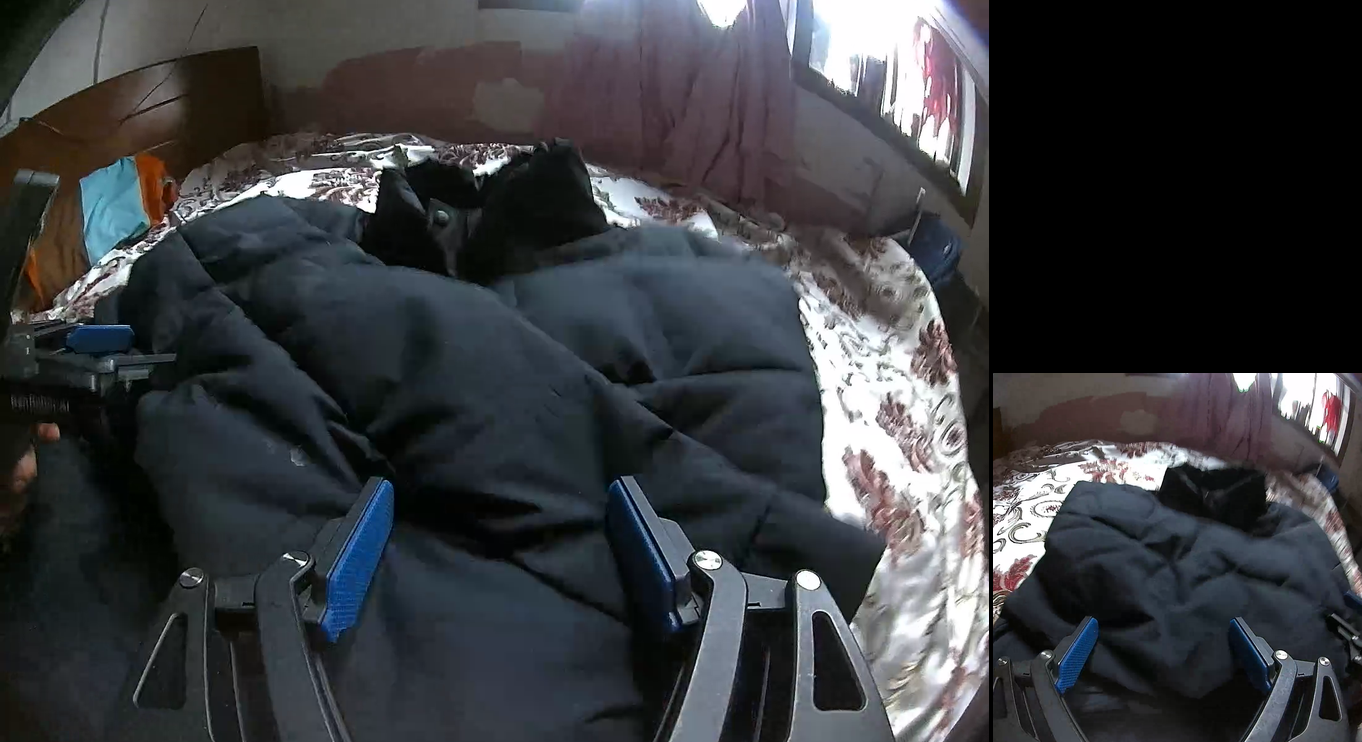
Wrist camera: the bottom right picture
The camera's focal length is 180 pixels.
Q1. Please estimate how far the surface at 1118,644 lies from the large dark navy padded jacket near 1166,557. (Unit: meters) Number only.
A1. 0.094

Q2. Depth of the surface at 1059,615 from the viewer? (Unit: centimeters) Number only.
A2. 10.4

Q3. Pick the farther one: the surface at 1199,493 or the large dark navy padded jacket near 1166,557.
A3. surface at 1199,493

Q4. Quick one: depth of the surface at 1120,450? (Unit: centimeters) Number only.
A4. 59.0

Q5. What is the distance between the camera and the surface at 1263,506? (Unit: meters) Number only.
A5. 0.292

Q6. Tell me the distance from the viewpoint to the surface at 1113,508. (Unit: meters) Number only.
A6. 0.185

